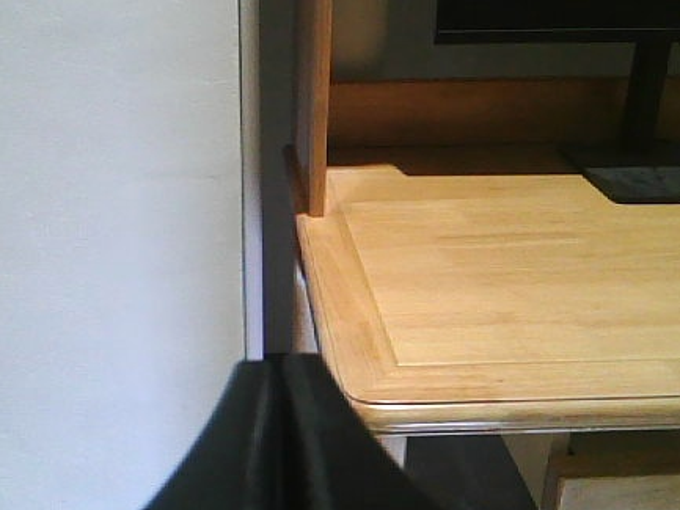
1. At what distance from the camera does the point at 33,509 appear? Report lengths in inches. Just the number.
33.8
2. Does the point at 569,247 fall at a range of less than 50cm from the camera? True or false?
False
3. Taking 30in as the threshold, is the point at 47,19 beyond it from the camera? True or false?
False
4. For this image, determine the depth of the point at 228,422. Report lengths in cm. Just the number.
9.7
